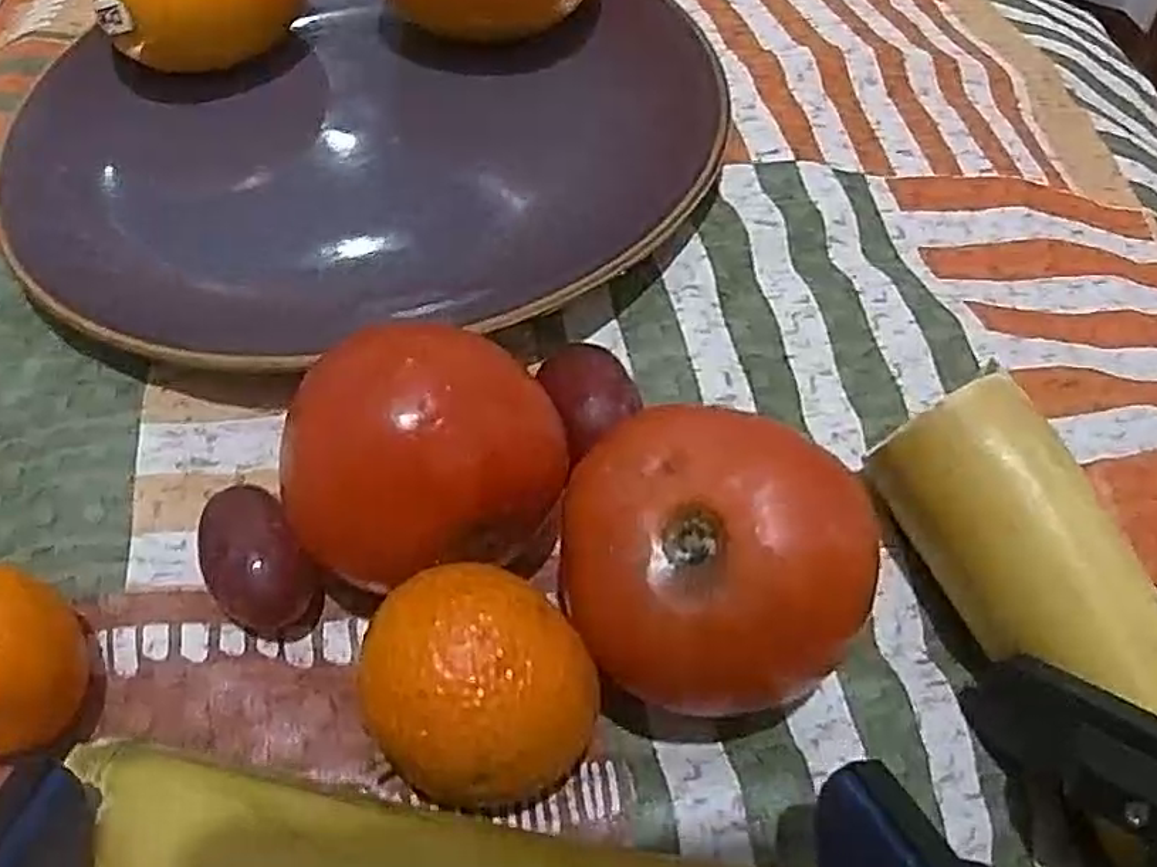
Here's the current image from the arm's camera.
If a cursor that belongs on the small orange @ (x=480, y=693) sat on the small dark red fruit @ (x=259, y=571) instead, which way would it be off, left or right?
left
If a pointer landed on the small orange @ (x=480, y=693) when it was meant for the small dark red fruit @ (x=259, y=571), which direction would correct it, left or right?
left
